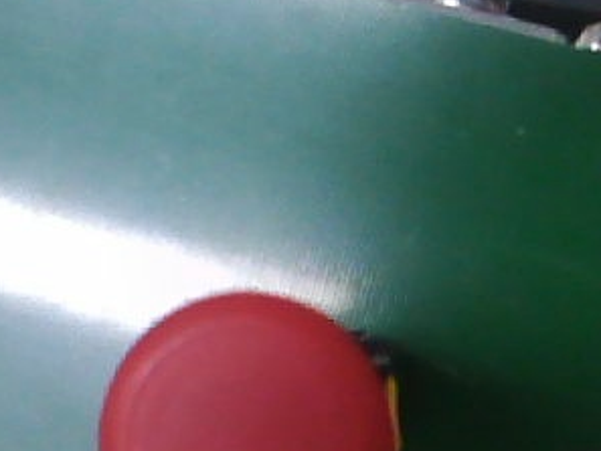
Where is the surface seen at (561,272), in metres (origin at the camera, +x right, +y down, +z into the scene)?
(0.051, 0.009, 0.201)

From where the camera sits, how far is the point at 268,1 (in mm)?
211

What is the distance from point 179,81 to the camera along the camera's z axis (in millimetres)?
209

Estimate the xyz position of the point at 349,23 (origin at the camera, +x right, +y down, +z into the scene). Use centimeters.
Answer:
(1.0, -4.2, 20.9)

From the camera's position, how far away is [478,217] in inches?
7.98

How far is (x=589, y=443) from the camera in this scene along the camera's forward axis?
0.196 meters

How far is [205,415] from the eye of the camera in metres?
0.116

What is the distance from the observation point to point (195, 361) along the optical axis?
0.385ft

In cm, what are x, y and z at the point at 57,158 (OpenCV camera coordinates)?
(-5.1, -1.4, 20.7)

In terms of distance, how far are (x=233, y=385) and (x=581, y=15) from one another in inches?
5.84

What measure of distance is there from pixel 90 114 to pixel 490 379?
9.8 cm

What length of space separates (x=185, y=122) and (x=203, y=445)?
0.104 meters

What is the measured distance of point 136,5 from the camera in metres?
0.211

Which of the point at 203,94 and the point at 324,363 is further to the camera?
the point at 203,94

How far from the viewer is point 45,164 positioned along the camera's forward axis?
0.207 meters

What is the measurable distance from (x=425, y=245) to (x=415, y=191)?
11 millimetres

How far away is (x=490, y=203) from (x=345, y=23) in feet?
0.156

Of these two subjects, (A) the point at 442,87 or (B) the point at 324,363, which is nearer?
(B) the point at 324,363

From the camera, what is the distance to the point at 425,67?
207 millimetres
